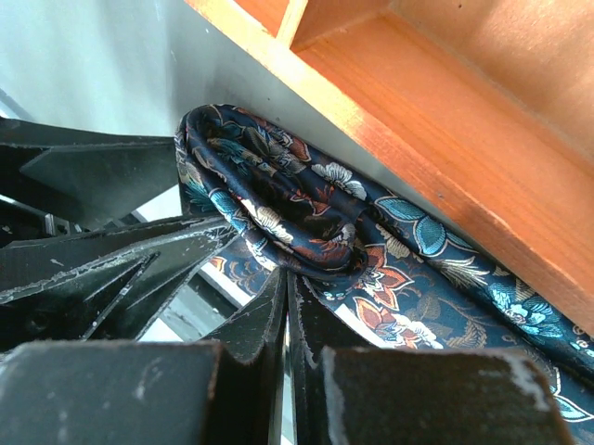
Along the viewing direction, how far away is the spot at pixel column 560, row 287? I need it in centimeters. Its depth is about 6.2 cm.
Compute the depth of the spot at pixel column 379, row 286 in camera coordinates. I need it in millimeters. Looks like 140 mm.
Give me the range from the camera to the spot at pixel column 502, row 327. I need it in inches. 4.8 in.
